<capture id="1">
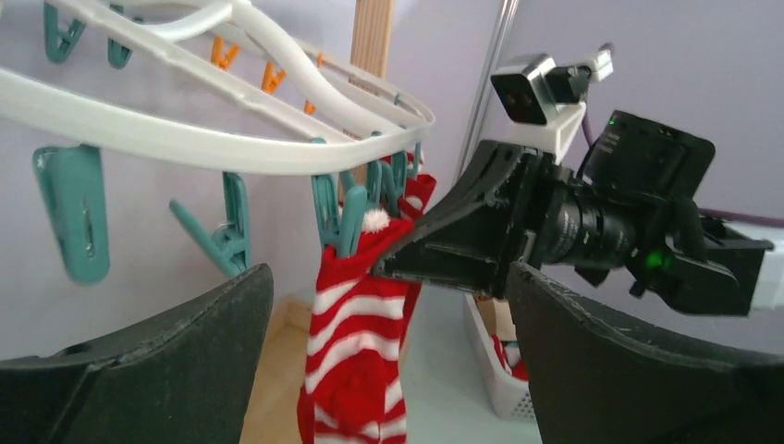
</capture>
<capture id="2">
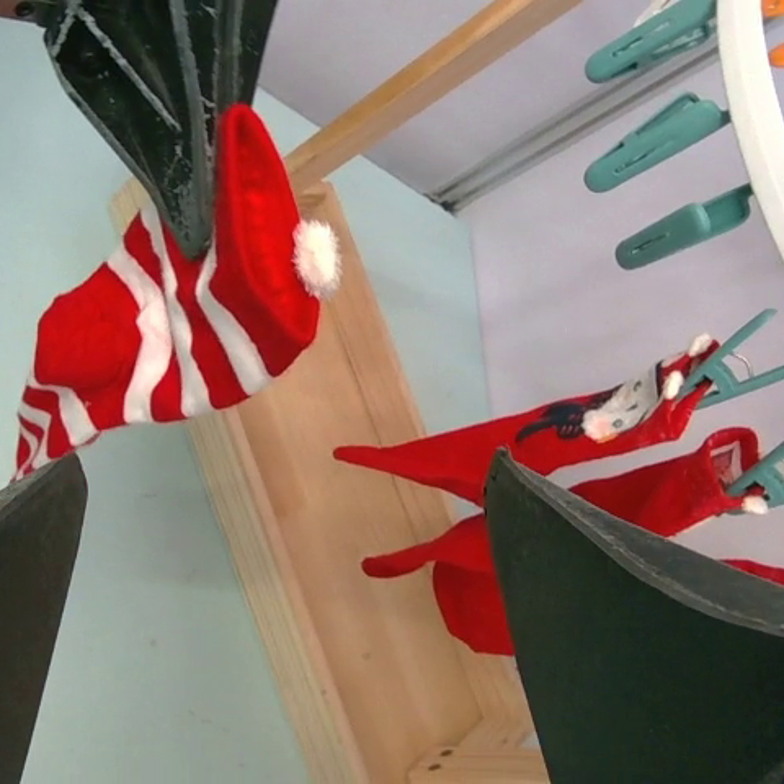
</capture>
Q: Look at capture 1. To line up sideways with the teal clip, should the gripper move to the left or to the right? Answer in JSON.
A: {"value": "left"}
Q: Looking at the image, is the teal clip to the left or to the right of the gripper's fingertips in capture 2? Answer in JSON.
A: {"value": "right"}
